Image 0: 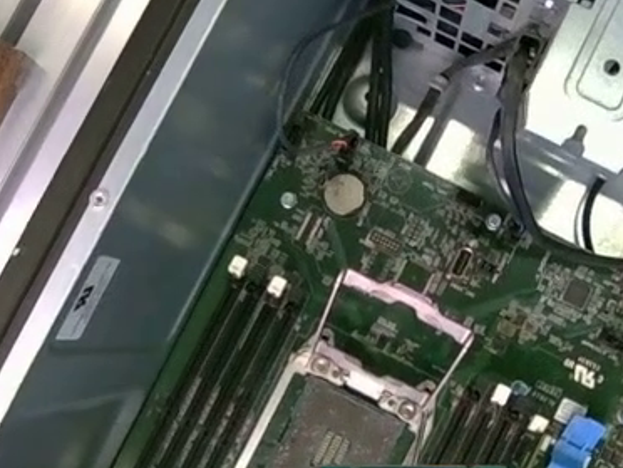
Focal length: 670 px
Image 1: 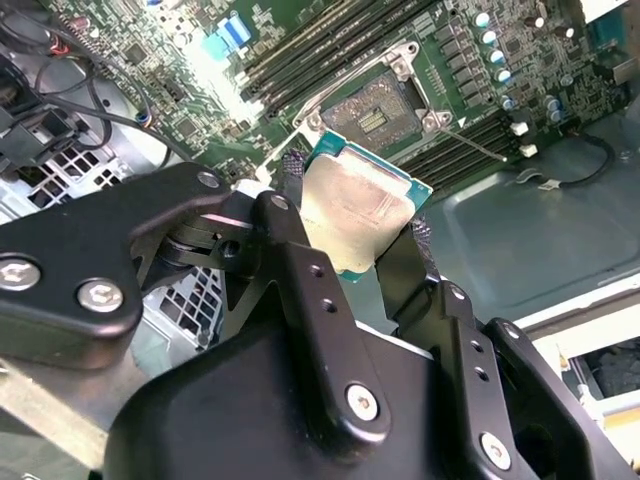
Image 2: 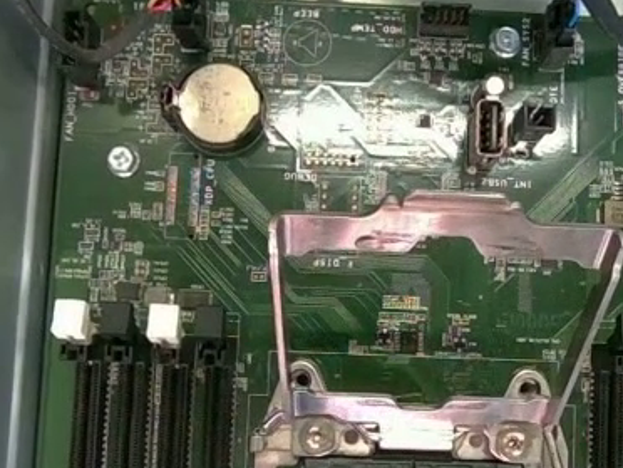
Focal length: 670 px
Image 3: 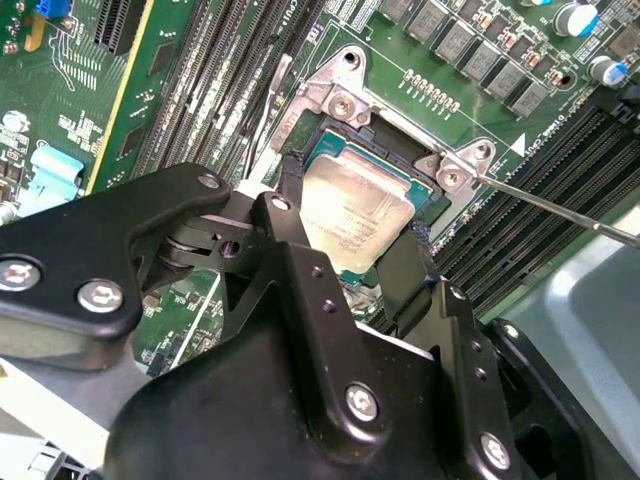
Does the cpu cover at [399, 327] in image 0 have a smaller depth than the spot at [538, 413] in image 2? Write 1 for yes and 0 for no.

0

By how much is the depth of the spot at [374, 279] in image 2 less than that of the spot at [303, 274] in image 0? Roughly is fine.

0.16 metres

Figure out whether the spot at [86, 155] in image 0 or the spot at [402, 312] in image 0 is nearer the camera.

The spot at [86, 155] in image 0

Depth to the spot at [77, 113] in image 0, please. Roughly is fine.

About 0.37 metres

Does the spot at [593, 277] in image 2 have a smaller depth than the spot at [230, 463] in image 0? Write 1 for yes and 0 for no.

1

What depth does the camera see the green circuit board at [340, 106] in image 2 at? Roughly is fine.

About 0.17 metres

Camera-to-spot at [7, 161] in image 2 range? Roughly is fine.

About 0.15 metres

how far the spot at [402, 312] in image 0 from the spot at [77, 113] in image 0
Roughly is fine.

About 0.20 metres

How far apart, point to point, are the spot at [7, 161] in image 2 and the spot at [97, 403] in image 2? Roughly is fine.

About 0.06 metres

